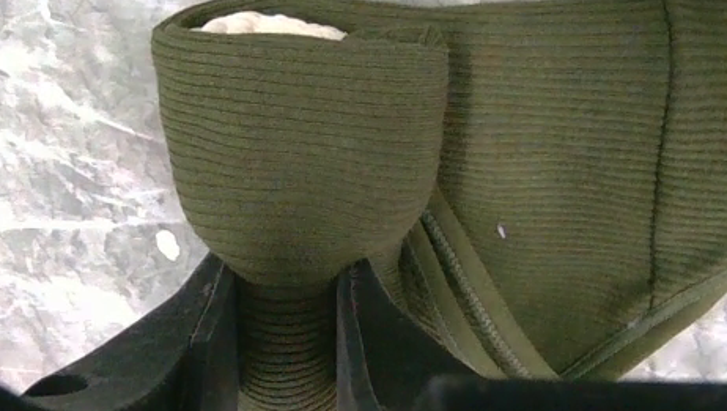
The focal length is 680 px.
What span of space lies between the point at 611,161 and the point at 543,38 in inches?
1.17

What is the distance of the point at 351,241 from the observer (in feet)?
0.402

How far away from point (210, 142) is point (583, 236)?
86 millimetres

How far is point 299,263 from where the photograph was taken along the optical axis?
0.123 metres

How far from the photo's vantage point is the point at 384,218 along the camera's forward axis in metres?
0.124

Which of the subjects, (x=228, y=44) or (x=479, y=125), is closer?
(x=228, y=44)

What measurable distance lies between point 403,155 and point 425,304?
42mm

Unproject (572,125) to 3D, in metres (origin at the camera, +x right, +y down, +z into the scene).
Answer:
(0.043, -0.017, 0.143)

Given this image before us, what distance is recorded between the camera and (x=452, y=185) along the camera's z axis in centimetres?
14.8

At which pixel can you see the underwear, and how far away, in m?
[583,145], 0.144 m

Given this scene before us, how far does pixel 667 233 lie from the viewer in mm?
152

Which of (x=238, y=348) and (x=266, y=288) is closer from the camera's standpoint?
(x=238, y=348)

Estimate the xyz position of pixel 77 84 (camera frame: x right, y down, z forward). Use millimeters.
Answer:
(-64, -27, 147)

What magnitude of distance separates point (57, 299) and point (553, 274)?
0.124 m

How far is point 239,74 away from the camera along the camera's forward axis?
0.366 feet

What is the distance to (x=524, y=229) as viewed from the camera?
0.153 meters

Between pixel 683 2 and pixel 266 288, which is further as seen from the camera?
pixel 683 2

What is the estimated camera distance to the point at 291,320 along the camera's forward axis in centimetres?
9.9
